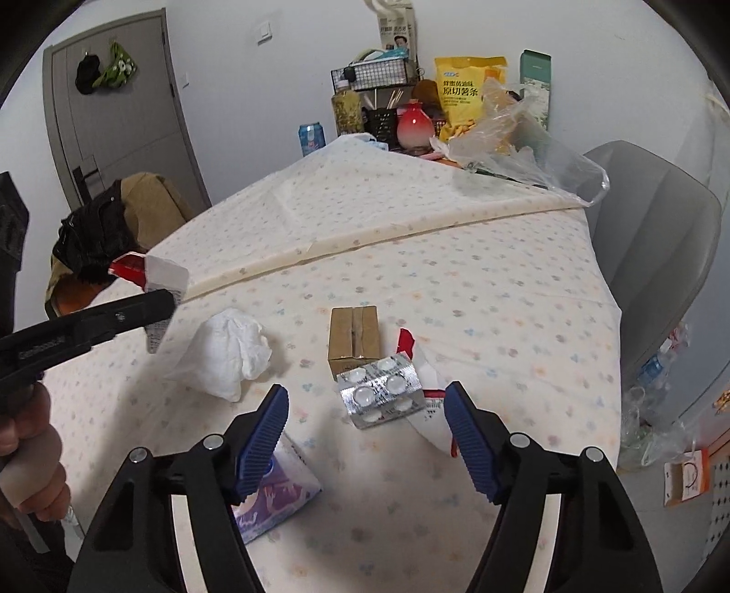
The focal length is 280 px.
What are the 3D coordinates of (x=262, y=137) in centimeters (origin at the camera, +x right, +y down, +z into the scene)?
(-50.2, -86.1, 111.3)

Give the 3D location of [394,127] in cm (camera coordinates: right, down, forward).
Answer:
(8.9, -55.7, 70.3)

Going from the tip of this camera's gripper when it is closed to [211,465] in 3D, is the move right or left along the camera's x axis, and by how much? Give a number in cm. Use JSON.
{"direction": "left", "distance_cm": 4.5}

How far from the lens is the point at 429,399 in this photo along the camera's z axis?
0.166 meters

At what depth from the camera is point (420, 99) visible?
673mm

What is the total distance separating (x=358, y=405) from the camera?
142 mm

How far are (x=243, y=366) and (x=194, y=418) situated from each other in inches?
2.46

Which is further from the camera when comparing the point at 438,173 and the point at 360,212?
the point at 438,173

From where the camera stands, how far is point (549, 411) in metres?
0.146

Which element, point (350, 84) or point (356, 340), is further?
point (350, 84)

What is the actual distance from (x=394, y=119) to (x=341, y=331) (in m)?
0.786

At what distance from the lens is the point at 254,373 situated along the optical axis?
0.583ft

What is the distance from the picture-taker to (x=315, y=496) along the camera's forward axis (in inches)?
5.17

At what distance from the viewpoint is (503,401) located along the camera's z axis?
0.520 feet

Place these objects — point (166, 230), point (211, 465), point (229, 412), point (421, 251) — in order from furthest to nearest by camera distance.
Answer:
point (166, 230) > point (421, 251) > point (229, 412) > point (211, 465)

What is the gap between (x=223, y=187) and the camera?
1.467 metres

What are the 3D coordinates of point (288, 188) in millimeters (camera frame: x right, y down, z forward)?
(-145, -235, 479)

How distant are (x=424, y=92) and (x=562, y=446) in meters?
0.939

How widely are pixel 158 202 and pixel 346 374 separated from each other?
69.8cm

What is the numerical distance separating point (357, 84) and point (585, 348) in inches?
36.12

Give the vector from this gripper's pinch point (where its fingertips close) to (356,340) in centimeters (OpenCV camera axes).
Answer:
(-0.7, -1.9, 4.8)

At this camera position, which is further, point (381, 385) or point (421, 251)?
point (421, 251)

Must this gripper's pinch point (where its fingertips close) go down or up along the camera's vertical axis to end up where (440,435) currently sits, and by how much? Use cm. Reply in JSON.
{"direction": "down", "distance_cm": 3.6}

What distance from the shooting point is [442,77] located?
1.707 feet

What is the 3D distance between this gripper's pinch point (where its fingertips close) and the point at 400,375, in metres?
0.024

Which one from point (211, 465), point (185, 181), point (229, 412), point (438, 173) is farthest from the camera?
point (185, 181)

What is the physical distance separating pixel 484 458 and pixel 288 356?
16.7cm
